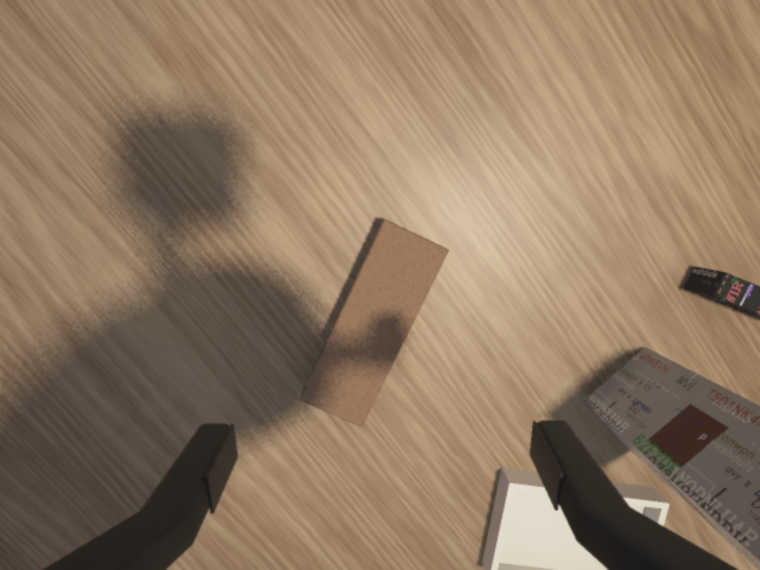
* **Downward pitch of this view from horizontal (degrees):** 80
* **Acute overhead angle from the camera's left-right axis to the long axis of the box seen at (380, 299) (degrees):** 65
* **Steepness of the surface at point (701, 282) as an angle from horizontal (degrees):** 90
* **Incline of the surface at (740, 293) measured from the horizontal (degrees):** 0
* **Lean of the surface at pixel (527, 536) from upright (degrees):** 90
